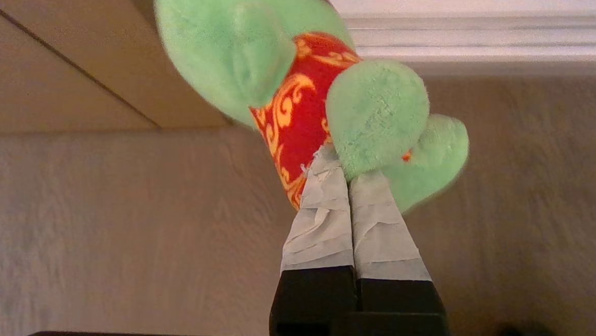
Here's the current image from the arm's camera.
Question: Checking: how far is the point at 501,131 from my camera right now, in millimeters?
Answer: The point at 501,131 is at a depth of 743 mm.

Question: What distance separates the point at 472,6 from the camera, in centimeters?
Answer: Seen from the camera, the point at 472,6 lies at a depth of 73.2 cm.

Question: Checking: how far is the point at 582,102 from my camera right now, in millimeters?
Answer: The point at 582,102 sits 744 mm from the camera.

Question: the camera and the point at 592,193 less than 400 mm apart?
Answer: No

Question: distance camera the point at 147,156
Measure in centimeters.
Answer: Measured from the camera, the point at 147,156 is 80.4 cm away.

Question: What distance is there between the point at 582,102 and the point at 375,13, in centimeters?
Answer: The Euclidean distance from the point at 582,102 to the point at 375,13 measures 52.8 cm.

